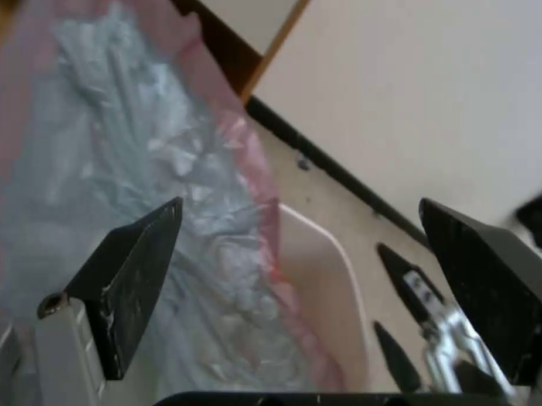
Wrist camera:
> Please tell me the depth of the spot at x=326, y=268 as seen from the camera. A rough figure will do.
About 34cm.
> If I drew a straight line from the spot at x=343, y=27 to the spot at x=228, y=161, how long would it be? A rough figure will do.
About 63cm.
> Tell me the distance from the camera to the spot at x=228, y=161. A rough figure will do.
About 25cm.
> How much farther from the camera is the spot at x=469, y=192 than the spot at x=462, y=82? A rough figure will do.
About 36cm.
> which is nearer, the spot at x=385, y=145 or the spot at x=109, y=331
The spot at x=109, y=331.
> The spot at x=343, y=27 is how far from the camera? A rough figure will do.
About 74cm.
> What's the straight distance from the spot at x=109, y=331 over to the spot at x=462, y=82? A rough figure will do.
About 107cm.
